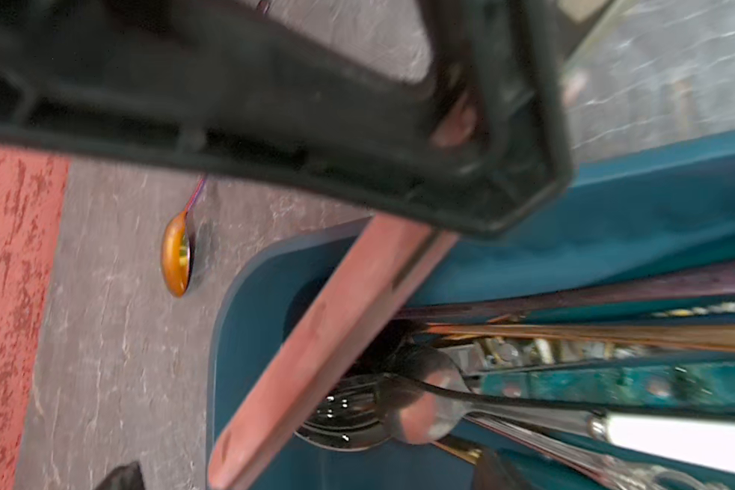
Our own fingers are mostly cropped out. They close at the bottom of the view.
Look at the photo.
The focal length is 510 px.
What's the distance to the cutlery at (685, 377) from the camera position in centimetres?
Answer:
Depth: 15.9 cm.
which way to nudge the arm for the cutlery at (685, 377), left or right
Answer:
I'm going with right.
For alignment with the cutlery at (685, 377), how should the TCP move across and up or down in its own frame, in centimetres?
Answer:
It's 11.8 cm right and 3.0 cm down.
